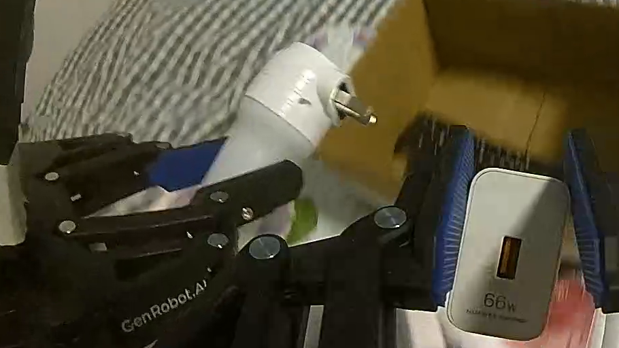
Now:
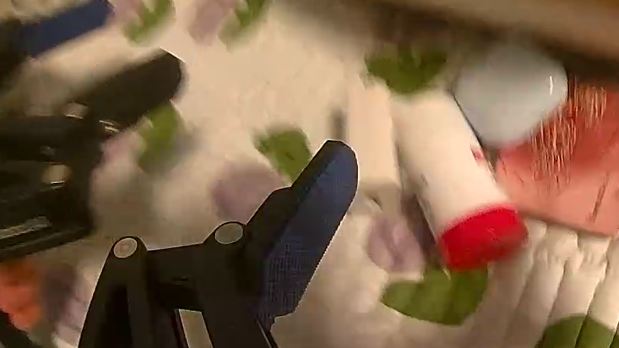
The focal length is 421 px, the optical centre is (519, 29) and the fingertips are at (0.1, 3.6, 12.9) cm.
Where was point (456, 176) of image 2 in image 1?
[480, 343]
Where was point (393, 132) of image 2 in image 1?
[436, 320]
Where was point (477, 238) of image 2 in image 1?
out of view
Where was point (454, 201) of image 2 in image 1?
out of view
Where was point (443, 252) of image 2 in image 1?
out of view
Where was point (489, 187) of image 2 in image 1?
out of view
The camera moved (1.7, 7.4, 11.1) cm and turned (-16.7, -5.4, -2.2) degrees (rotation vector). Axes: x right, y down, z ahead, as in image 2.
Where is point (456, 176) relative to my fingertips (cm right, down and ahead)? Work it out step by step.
Match in image 1: (480, 343)
Lens distortion: too large to triangulate
Depth ≈ 15.8 cm
Right of the camera ≈ -2.5 cm
Down from the camera ≈ 5.8 cm
From the fingertips = (right, down, depth) − fingertips = (-2.5, 5.8, 15.8) − (0.1, 3.6, 12.9) = (-2.6, 2.2, 2.9) cm
Would closing now pinch that exact spot? no
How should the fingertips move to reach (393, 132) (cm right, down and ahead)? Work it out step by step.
Match in image 1: (436, 320)
Lens distortion: too large to triangulate
Depth ≈ 17.2 cm
Right of the camera ≈ -5.5 cm
Down from the camera ≈ 4.4 cm
From the fingertips = (right, down, depth) − fingertips = (-5.5, 4.4, 17.2) − (0.1, 3.6, 12.9) = (-5.6, 0.8, 4.3) cm
Would closing now pinch that exact spot? no
